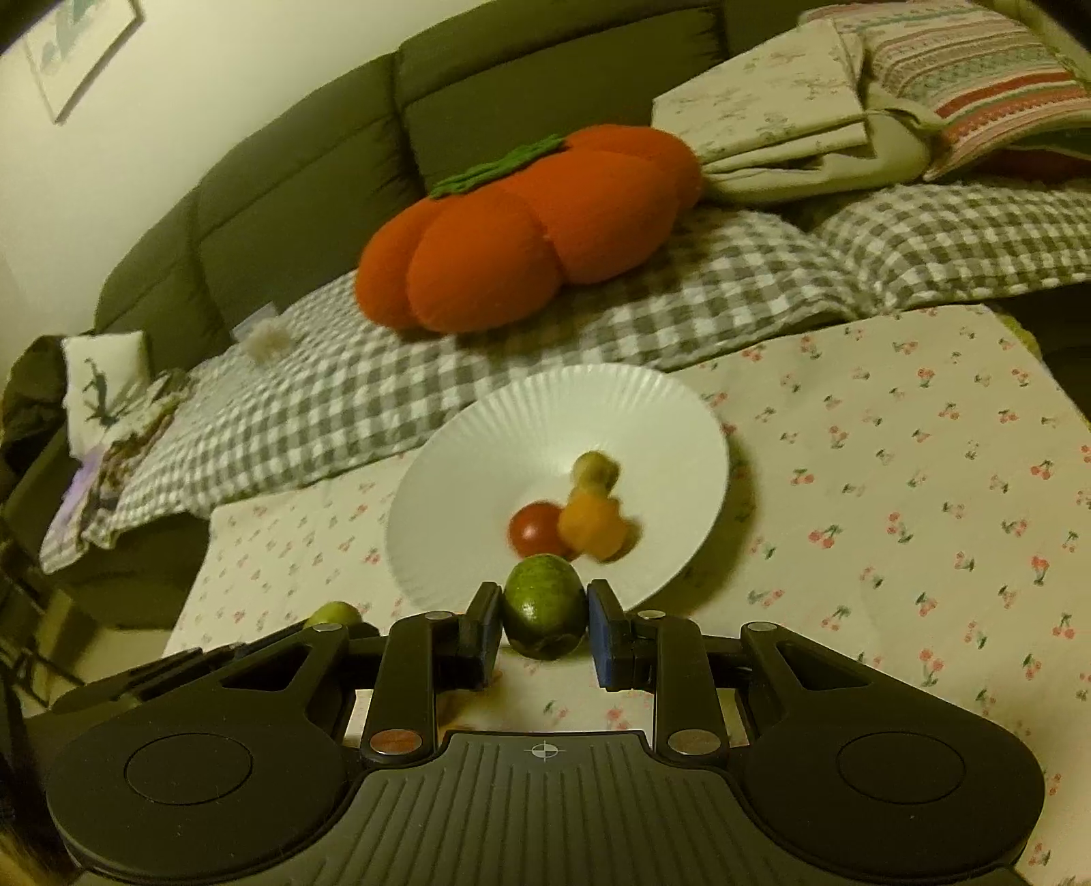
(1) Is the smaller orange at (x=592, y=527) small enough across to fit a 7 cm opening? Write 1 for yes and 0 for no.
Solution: 1
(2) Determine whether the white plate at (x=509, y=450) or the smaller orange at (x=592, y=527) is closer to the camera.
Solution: the smaller orange
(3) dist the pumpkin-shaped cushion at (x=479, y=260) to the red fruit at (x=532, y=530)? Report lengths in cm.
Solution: about 20.8 cm
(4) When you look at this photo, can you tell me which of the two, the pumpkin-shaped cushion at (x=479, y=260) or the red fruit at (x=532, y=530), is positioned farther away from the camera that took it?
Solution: the pumpkin-shaped cushion
